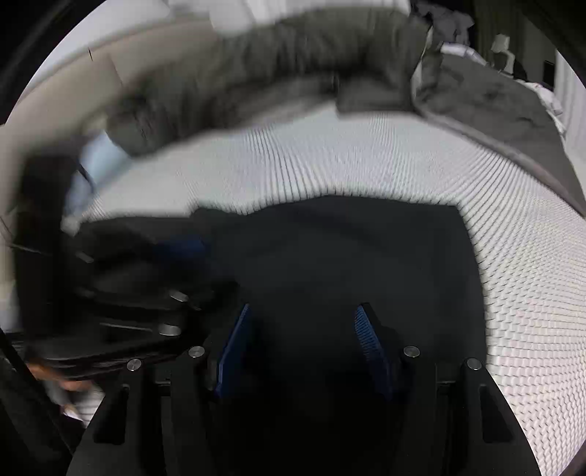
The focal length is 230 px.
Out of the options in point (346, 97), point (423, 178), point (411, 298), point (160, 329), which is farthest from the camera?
point (346, 97)

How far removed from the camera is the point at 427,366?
0.067 metres

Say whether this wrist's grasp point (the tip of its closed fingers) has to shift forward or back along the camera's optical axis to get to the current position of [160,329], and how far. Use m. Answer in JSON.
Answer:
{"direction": "back", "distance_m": 0.030}

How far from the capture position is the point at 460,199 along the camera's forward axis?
0.779 feet

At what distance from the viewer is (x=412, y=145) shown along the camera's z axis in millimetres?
327

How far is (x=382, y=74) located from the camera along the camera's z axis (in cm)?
40.8

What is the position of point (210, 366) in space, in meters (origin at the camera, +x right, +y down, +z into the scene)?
(-0.033, 0.043, 0.071)

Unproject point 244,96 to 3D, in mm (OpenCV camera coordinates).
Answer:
(-143, -397, 472)

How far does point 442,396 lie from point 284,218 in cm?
15.4

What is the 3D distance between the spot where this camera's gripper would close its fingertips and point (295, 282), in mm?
23

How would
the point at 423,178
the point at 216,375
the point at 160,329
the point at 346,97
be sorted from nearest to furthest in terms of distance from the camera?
the point at 216,375
the point at 160,329
the point at 423,178
the point at 346,97

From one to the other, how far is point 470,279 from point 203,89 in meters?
0.653

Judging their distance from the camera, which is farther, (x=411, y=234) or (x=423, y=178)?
(x=423, y=178)

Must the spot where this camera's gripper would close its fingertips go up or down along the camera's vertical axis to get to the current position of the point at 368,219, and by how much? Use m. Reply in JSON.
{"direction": "up", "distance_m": 0.061}

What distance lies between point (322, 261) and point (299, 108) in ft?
1.624

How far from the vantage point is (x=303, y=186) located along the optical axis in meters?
0.295

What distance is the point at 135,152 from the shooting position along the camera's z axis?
557 mm

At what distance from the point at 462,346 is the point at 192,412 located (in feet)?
0.494

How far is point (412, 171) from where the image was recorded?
0.931 ft

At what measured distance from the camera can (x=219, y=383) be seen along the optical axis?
0.212 ft

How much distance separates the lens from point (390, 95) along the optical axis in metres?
0.412

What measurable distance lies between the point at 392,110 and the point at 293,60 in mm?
301

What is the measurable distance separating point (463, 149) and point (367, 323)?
0.401 meters

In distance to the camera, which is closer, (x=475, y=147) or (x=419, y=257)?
(x=419, y=257)

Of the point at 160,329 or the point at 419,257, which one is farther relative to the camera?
the point at 419,257

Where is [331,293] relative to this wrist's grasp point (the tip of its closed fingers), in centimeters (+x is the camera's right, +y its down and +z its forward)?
(1.9, -1.0, 1.0)

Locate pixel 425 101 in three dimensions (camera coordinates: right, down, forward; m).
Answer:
(0.293, -0.347, 0.377)
